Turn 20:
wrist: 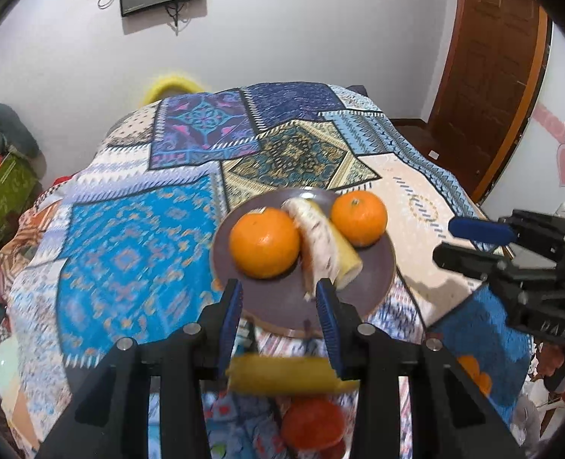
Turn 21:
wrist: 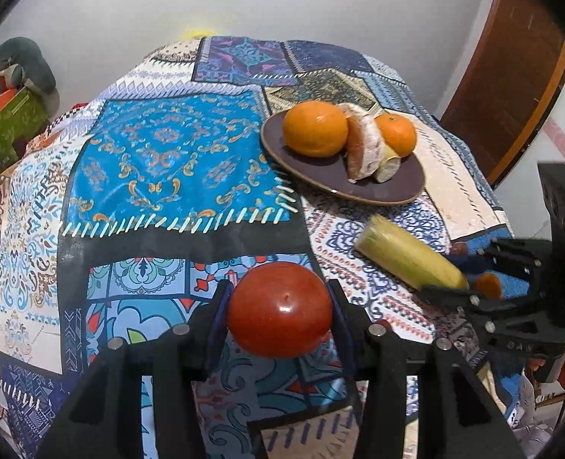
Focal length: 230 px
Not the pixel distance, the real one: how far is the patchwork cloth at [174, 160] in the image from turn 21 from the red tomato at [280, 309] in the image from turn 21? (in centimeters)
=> about 18.5 cm
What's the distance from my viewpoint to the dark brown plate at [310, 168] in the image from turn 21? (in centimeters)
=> about 22.5 cm
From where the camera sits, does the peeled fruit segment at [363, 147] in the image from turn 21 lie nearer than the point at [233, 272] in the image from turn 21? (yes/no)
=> no
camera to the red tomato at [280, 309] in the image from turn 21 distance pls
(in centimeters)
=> about 8.9 cm
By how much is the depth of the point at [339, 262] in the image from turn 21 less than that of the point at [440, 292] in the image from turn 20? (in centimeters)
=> 4.7 cm
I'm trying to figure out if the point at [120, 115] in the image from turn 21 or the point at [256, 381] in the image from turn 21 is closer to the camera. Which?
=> the point at [256, 381] in the image from turn 21
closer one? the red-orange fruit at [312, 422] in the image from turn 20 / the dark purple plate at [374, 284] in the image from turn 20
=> the red-orange fruit
